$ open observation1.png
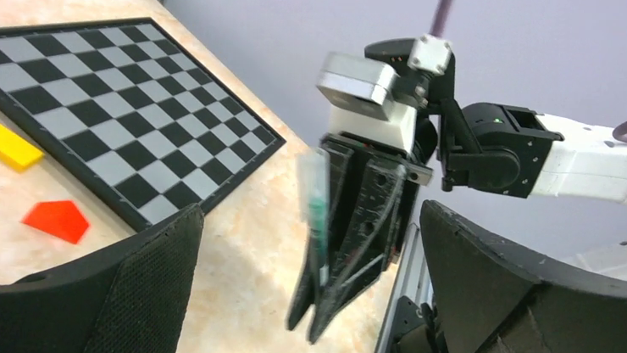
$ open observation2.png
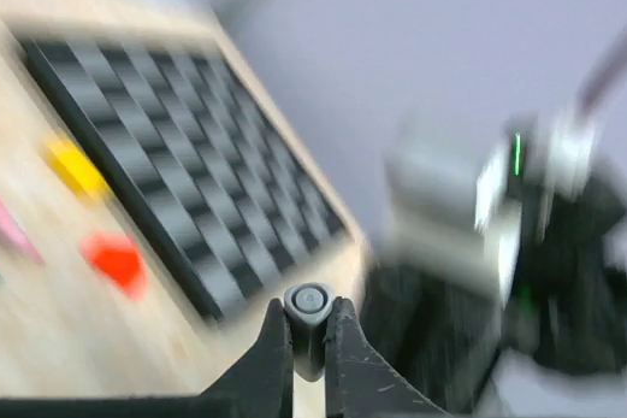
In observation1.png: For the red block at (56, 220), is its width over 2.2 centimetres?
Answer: yes
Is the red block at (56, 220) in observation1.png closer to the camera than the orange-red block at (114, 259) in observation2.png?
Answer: yes
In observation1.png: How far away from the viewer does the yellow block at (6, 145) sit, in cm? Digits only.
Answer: 34.1
